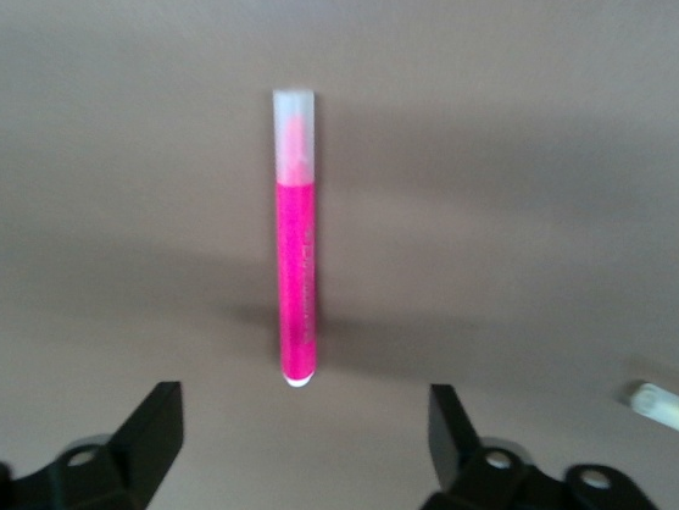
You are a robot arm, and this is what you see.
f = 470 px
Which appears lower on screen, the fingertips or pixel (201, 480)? In the image, pixel (201, 480) appears lower than the fingertips.
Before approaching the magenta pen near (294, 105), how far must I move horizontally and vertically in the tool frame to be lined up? Shift 0.7 cm to the left and 10.3 cm up.
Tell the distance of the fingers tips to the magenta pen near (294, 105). About 10.6 cm straight-line.
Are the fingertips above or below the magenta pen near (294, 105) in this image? The fingertips appear below the magenta pen near (294, 105) in the image.
